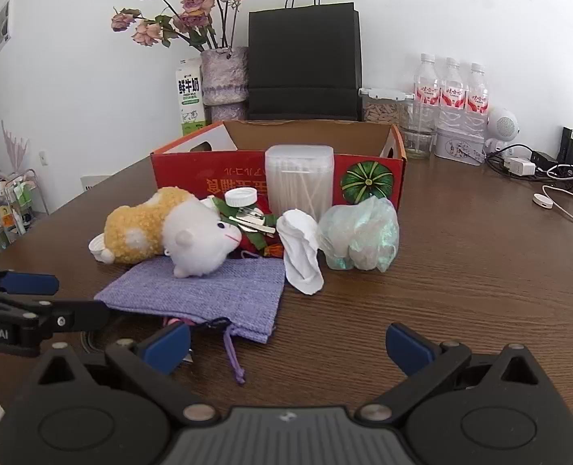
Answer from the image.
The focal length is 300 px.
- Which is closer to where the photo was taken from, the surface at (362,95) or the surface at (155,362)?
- The surface at (155,362) is in front.
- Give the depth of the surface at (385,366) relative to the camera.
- Somewhere near 171 mm.
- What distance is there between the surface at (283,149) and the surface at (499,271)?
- My estimate is 251 mm.
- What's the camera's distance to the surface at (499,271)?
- Approximately 242 mm.
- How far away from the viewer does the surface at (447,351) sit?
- It's 78 mm away.
